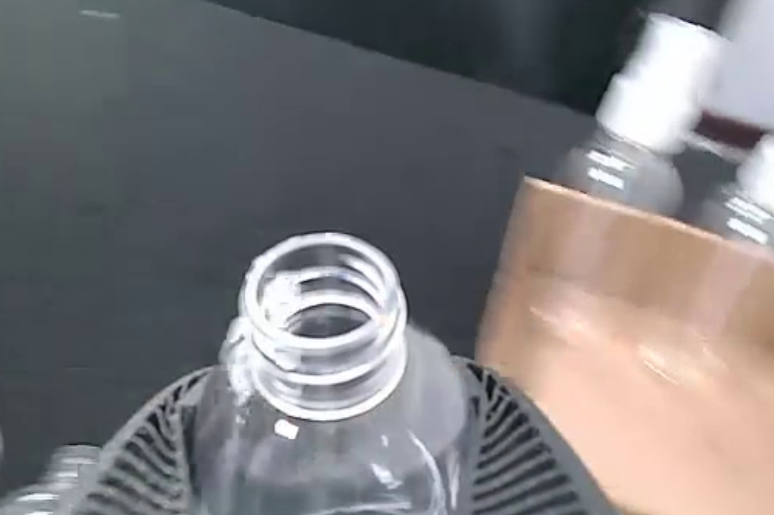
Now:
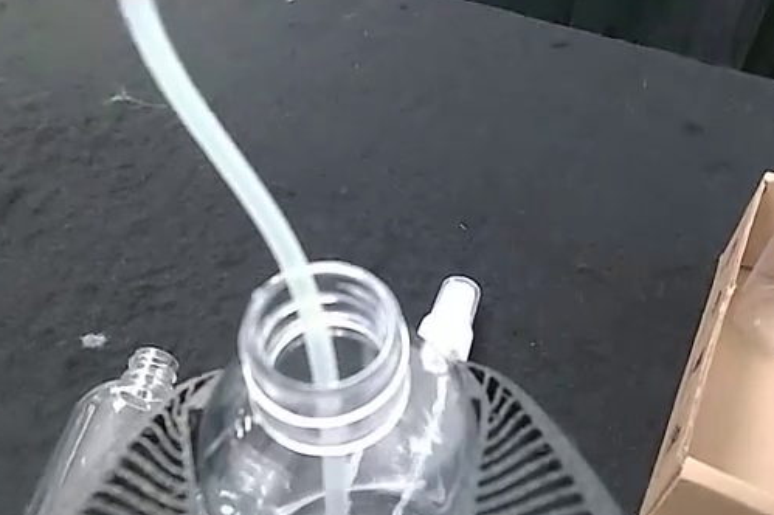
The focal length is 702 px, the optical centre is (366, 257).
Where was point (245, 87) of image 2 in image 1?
[53, 103]
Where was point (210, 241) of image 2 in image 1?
[12, 259]
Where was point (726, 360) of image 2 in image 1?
[512, 348]
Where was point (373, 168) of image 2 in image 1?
[188, 183]
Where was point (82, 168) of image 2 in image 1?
out of view
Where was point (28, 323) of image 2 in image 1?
out of view
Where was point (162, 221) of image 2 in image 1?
out of view
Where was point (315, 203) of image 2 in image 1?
[128, 219]
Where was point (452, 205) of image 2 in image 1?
[267, 217]
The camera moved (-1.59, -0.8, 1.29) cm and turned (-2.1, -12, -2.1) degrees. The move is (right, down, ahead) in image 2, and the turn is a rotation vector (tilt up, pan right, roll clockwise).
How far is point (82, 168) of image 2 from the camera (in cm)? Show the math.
Match in image 1: out of view, so can't triangulate
Depth by eye ≈ 36.6 cm
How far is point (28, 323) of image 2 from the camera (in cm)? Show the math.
Match in image 1: out of view, so can't triangulate
Depth by eye ≈ 30.8 cm
